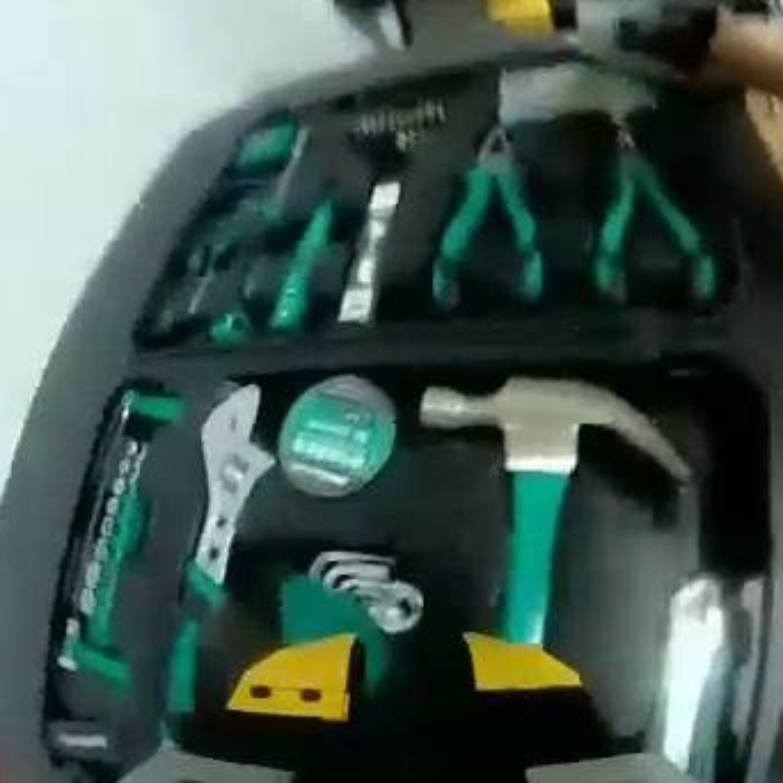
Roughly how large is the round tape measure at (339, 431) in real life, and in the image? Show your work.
Actual size ≈ 5.5 cm
Edge pixels: (296, 486), (376, 386)
Apparent size = √((376 − 296)² + (486 − 386)²) = 128 px
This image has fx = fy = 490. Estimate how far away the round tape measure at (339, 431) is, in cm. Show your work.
Depth = focal length × actual size / apparent size = 490 × 5.5 / 128 = 21.1 cm
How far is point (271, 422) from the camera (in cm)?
22.7
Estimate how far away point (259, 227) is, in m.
0.313
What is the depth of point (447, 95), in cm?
30.9
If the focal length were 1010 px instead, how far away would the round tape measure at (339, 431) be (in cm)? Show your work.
Depth = focal length × actual size / apparent size = 1010 × 5.5 / 128 = 43.4 cm
